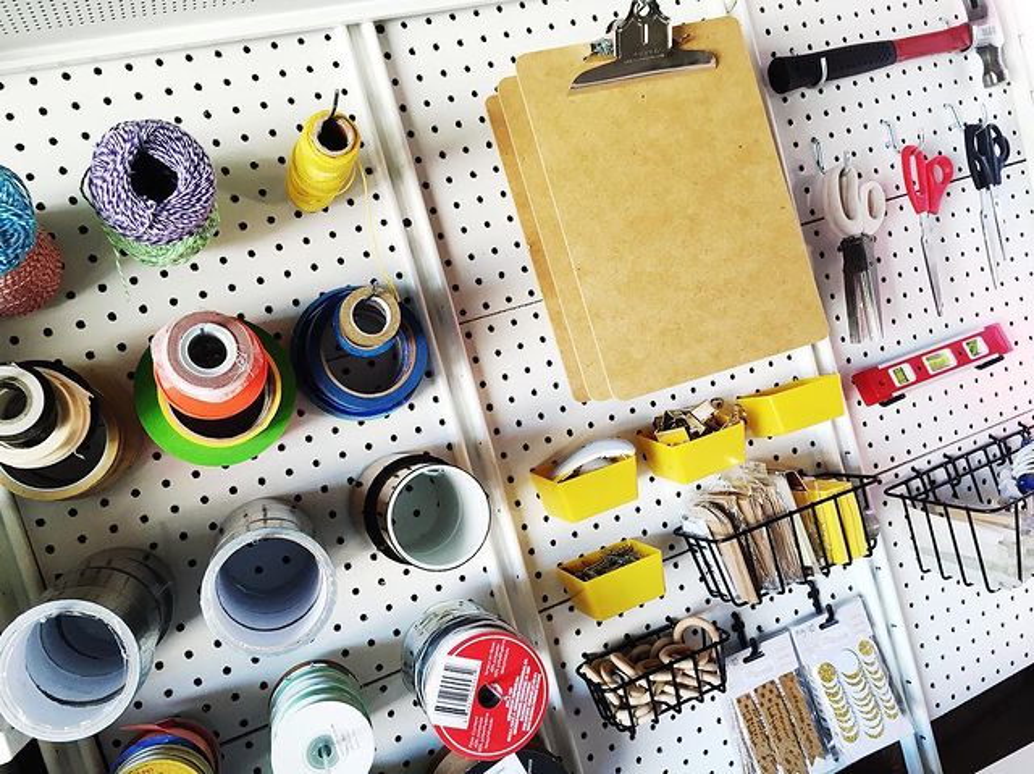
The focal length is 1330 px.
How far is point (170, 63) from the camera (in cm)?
112.5
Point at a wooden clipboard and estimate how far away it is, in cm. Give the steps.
Position in the image: (663, 215)
Opposite edges: (585, 47), (721, 367)
Apparent size = √((721 - 585)² + (367 - 47)²) = 348 px
Actual size ≈ 30.1 cm
Distance from the camera = focal length · actual size / apparent size = 1330 · 30.1 / 348 = 115.0 cm
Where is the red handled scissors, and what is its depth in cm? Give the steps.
Position in the image: (928, 201)
Opposite edges: (916, 146), (939, 315)
Apparent size = √((939 - 916)² + (315 - 146)²) = 171 px
Actual size ≈ 18.1 cm
Distance from the camera = focal length · actual size / apparent size = 1330 · 18.1 / 171 = 140.8 cm
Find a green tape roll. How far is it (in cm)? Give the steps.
Position in the image: (210, 453)
Opposite edges: (141, 424), (293, 403)
Apparent size = √((293 - 141)² + (424 - 403)²) = 153 px
Actual size ≈ 12.2 cm
Distance from the camera = focal length · actual size / apparent size = 1330 · 12.2 / 153 = 106.1 cm
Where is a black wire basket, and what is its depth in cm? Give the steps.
Position in the image: (787, 545)
Opposite edges: (701, 580), (871, 511)
Apparent size = √((871 - 701)² + (580 - 511)²) = 183 px
Actual size ≈ 17.5 cm
Distance from the camera = focal length · actual size / apparent size = 1330 · 17.5 / 183 = 127.2 cm
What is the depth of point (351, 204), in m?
1.18
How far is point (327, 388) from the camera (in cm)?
110.3
